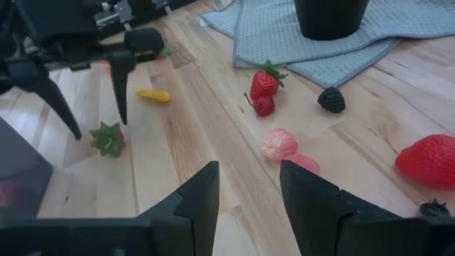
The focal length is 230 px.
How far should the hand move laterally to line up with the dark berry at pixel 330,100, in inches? right by 4
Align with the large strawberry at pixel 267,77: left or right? right
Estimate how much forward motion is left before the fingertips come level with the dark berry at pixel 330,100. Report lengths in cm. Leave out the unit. 13
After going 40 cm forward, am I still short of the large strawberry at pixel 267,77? No.
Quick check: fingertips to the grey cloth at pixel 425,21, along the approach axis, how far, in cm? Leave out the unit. 23
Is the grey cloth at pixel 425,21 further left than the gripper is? No.
